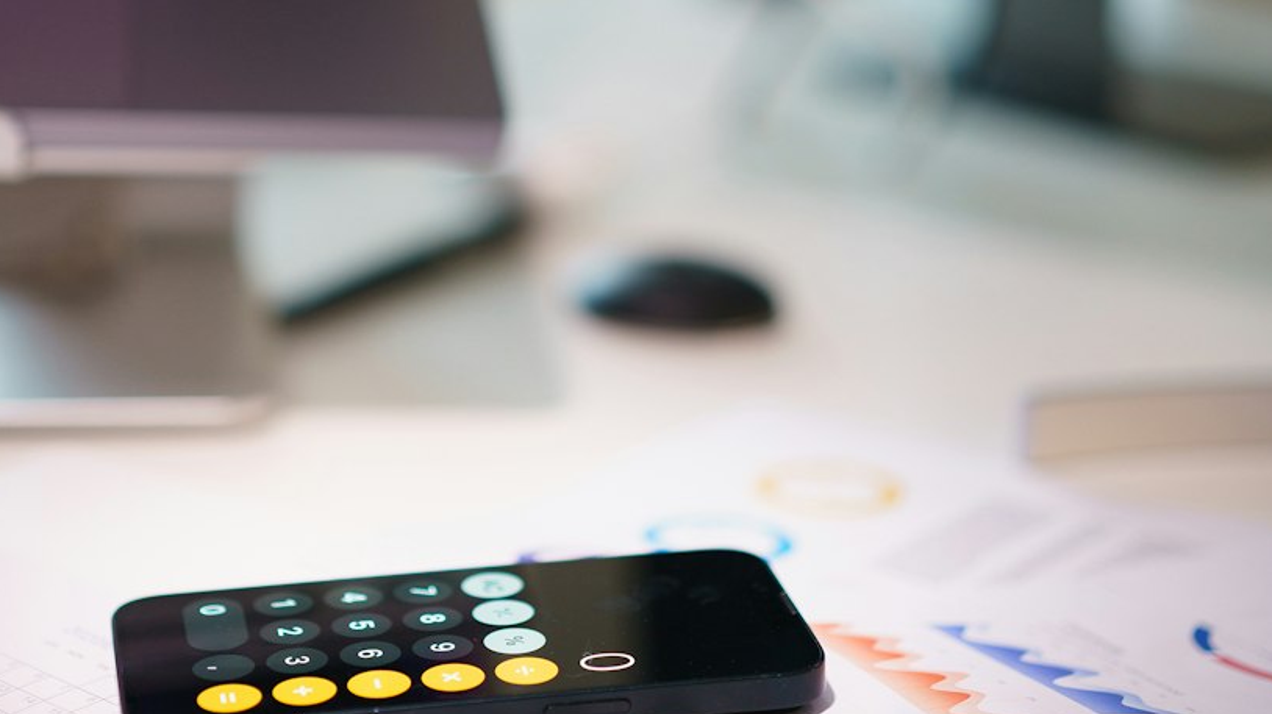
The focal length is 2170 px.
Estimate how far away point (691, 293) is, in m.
0.712
